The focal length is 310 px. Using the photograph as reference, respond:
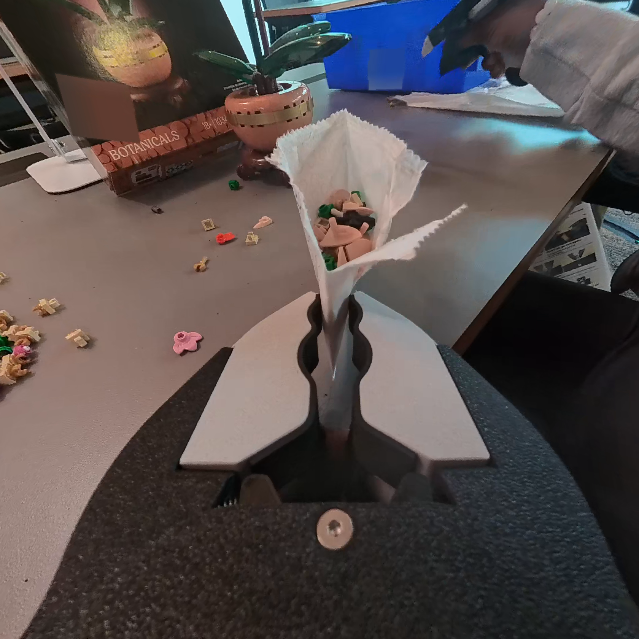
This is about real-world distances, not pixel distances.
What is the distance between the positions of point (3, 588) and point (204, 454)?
0.372 ft

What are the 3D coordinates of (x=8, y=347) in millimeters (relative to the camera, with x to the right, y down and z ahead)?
(-181, 16, 190)

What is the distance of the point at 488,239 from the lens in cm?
20.5

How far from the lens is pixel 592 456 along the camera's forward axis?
0.187m

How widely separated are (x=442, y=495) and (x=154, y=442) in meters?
0.062

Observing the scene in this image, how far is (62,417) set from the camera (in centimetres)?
15.7

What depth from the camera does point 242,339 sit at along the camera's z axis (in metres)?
0.101

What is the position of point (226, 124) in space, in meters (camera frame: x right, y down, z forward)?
(-0.100, -0.212, 0.338)

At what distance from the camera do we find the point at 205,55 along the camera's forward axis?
24.9 centimetres

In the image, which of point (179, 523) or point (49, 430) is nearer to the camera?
point (179, 523)

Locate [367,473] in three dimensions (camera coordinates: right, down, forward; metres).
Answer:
(0.019, 0.060, 0.120)

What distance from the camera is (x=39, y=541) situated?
0.121m

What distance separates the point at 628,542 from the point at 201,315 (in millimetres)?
265

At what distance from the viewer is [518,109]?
356 millimetres

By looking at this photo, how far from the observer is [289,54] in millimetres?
232

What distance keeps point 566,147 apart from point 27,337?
1.513 feet

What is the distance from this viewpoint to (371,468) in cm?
7.5

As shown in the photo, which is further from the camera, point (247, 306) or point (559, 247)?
point (559, 247)

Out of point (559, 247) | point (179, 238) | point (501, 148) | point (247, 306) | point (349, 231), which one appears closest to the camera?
point (349, 231)

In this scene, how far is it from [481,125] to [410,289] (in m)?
0.307

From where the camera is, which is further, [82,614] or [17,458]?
[17,458]

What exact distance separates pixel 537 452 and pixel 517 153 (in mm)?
335

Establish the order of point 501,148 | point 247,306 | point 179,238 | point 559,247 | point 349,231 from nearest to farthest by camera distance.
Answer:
point 349,231, point 247,306, point 179,238, point 501,148, point 559,247
